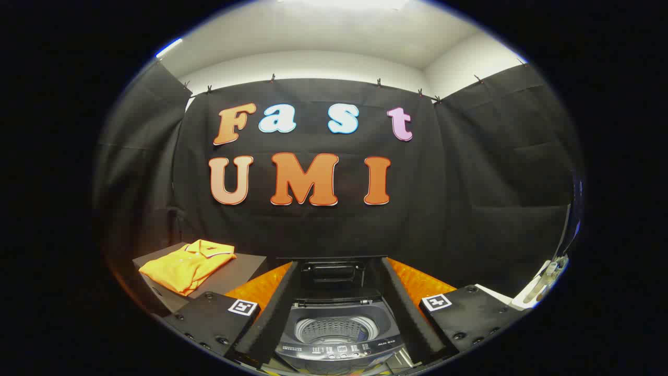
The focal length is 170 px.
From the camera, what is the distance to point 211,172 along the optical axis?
829mm

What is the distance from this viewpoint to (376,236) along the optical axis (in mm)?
989

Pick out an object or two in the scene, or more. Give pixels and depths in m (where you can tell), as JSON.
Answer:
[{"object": "dark platform", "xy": [246, 269], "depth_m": 0.404}, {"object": "folded orange shirt", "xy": [186, 265]}, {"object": "washing machine", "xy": [336, 334]}]

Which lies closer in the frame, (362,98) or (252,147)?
(252,147)

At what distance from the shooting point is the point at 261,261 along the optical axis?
1.587ft

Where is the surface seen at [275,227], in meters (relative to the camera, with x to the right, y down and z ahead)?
(-0.367, 0.245, 0.904)

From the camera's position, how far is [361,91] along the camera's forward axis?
1.01 meters

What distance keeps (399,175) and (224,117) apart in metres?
1.26

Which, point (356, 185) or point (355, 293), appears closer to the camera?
point (355, 293)

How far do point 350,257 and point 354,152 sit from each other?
0.68m

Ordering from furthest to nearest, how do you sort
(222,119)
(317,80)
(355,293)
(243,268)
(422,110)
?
(422,110) → (317,80) → (222,119) → (355,293) → (243,268)

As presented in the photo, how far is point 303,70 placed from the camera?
1005 millimetres

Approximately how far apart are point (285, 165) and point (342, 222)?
0.49 metres

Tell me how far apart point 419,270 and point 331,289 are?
33.61 inches

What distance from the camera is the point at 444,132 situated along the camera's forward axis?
1045 mm

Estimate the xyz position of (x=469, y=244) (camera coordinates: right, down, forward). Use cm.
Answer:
(87.5, 40.7, 80.3)

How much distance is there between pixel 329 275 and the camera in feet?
1.72

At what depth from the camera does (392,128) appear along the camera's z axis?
3.356 ft
